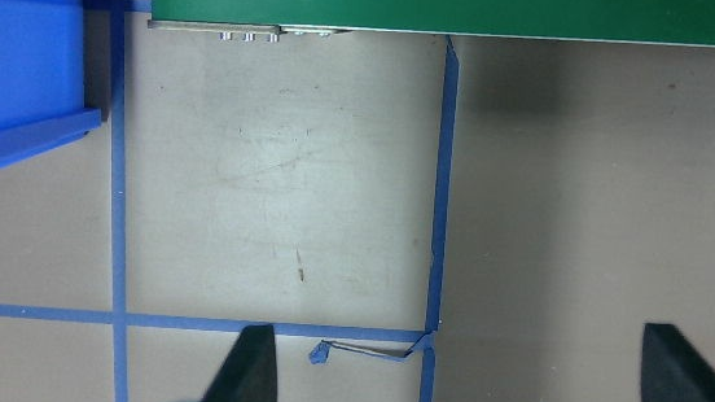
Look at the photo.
Query: Break down the path from the hand to the blue bin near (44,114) into its three gripper-frame parts. In m, please. Round it.
Result: 0.25 left; 0.04 up; 0.23 forward
